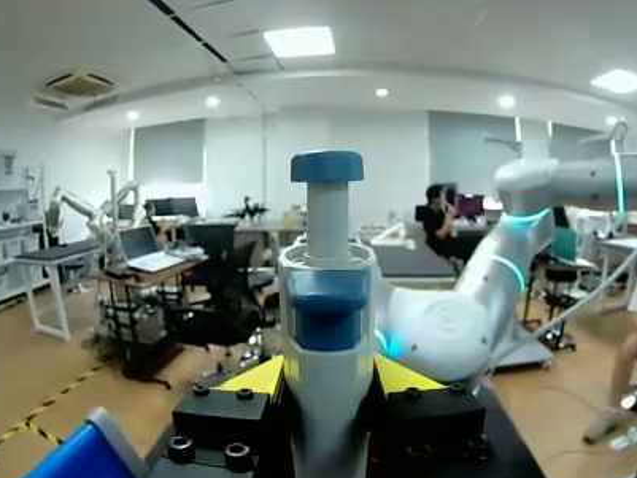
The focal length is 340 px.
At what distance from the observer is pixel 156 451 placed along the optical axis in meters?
0.474

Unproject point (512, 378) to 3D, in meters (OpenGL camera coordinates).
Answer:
(1.290, -0.947, -1.857)

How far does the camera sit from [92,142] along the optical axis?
4.629m

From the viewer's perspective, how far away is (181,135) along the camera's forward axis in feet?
17.367

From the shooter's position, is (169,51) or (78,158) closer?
(169,51)

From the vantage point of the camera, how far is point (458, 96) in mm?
4057

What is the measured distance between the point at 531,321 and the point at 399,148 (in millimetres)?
3393

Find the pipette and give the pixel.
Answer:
[326,313]

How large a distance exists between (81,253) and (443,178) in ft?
16.608

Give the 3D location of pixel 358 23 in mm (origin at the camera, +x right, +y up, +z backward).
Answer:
(326, 1822, -2418)

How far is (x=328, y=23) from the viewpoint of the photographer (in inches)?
95.16

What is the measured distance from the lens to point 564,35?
1928 mm

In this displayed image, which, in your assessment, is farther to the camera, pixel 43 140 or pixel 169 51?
pixel 43 140

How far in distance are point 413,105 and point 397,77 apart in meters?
1.418

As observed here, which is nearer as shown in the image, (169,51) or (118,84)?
(169,51)

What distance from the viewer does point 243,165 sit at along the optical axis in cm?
532.9

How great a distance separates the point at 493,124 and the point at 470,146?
24.07 inches

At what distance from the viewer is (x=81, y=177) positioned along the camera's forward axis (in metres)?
4.420
